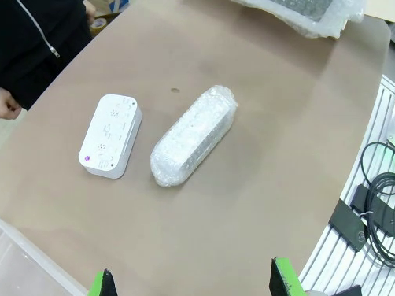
> What's your best estimate of how long the bare clock at (109, 135) is (cm)? Format: JSON
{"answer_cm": 14.1}
> Can the hand, opened 10 cm, get around the bare clock at (109, 135)? Format: JSON
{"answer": true}
